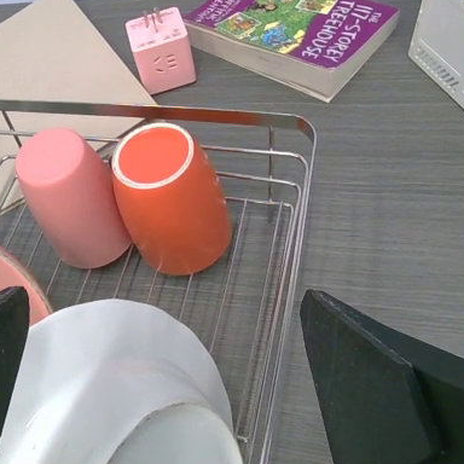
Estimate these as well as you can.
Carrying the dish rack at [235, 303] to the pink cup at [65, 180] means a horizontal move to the left in the frame.
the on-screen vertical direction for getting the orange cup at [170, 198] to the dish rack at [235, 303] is down
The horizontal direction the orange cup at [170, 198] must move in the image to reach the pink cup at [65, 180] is left.
